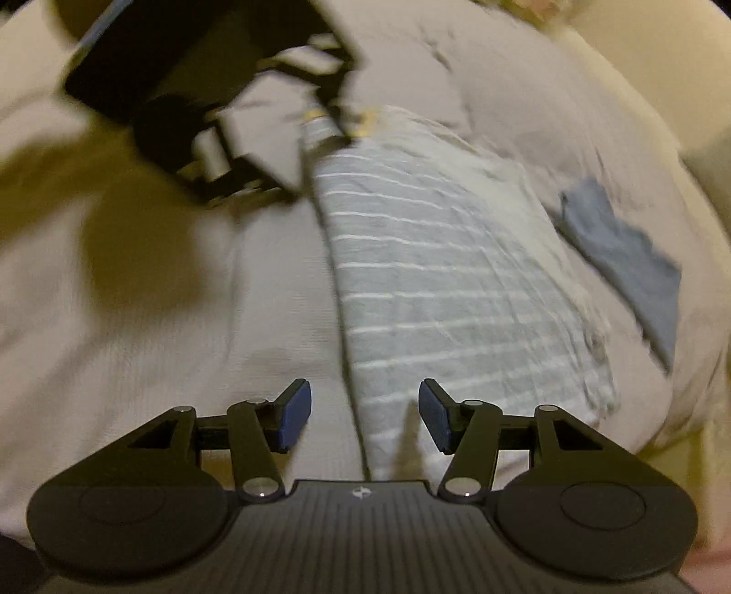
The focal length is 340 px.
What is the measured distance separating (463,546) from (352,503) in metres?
0.021

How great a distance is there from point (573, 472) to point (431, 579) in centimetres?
3.9

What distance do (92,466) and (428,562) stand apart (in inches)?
2.64

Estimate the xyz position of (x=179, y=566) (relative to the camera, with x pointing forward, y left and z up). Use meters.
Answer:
(0.034, 0.027, -0.038)

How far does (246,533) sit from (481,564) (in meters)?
0.036

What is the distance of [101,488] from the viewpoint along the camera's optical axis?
0.044 metres

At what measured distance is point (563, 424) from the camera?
0.253ft

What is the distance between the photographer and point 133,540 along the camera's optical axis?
3.5cm

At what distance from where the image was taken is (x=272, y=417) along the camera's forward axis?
0.311 feet

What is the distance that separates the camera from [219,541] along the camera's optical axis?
4.0cm

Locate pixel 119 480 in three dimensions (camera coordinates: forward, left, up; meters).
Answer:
(0.047, 0.047, -0.034)

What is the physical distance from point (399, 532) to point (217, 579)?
2.9 centimetres

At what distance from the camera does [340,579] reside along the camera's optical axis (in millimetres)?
36

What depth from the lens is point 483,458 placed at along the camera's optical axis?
66mm

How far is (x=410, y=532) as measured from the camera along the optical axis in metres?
0.045

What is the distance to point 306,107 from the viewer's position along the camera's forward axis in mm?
243

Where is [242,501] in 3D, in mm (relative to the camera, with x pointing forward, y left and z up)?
(53, 22, -36)

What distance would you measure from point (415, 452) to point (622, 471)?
117 mm
